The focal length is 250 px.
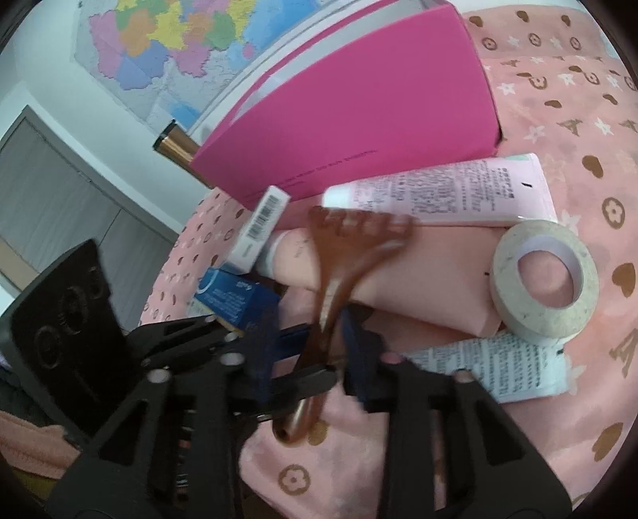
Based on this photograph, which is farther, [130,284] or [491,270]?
[130,284]

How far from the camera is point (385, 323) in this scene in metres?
0.123

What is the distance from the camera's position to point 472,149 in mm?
128

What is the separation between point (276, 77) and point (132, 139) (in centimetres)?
75.7

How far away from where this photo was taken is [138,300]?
117.9cm

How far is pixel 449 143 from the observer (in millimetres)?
133

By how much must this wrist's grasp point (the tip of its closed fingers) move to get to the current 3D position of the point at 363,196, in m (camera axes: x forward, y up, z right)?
(0.016, 0.070, 0.032)

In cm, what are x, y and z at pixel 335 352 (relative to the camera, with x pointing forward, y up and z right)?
(12.0, -5.3, 1.4)

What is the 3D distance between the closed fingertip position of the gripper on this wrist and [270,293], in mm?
62

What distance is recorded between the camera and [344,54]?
10.1 cm

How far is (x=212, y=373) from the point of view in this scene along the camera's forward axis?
68mm

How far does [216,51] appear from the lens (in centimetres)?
34.2

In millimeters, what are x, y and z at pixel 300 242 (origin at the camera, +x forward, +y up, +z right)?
(161, 5, -6)

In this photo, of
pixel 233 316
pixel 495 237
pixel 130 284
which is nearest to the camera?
pixel 495 237

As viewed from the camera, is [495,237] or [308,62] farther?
[308,62]

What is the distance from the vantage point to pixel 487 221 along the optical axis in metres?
0.101

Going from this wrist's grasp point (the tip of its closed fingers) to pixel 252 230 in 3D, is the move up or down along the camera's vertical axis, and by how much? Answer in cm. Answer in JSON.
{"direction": "up", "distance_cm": 5.0}

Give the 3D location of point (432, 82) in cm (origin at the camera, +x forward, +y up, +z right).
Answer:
(9.9, 9.3, 6.8)

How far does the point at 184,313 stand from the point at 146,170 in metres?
0.976

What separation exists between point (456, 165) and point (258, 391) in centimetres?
14.7

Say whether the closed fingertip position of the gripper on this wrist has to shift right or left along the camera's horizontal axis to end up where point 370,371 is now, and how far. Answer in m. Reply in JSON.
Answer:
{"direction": "right", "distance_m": 0.019}

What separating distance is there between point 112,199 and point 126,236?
250 mm

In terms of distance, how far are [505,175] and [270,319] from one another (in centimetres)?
14.3

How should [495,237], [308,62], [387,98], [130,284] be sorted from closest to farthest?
[495,237]
[387,98]
[308,62]
[130,284]

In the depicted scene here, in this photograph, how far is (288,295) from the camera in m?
0.186

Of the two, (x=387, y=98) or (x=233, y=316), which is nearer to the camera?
(x=387, y=98)

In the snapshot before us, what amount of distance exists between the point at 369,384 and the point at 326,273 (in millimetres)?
65
